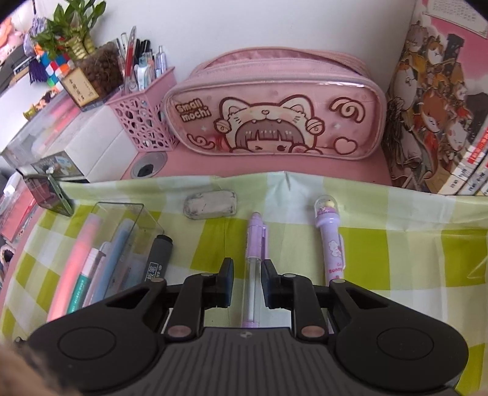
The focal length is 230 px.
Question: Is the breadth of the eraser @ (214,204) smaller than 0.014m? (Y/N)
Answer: N

